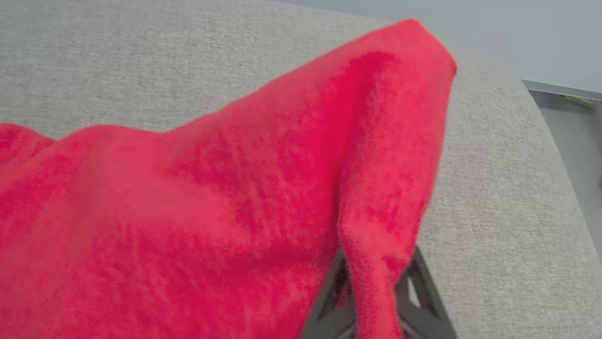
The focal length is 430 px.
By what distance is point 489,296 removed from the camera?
0.189m

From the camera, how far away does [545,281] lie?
197mm

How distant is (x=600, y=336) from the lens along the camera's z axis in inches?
7.23

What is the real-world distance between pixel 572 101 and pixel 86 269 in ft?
2.682

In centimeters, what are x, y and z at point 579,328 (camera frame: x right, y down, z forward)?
(13.0, 7.5, 18.5)

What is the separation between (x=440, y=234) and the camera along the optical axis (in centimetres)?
20.3

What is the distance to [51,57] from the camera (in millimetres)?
225

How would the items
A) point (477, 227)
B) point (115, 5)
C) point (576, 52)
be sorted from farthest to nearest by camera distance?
point (576, 52), point (115, 5), point (477, 227)

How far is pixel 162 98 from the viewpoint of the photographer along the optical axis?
219mm

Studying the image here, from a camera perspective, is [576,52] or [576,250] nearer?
[576,250]

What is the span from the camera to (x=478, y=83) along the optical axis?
282 millimetres

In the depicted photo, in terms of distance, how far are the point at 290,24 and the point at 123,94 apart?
0.355 ft

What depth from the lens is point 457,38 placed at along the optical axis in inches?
25.59

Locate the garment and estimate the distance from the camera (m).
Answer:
(117, 257), 0.134 m

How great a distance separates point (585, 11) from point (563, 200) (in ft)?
1.693

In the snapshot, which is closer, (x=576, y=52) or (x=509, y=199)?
(x=509, y=199)

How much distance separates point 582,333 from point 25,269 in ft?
0.721

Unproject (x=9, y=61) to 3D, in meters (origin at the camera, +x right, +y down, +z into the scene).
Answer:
(-0.133, -0.050, 0.220)
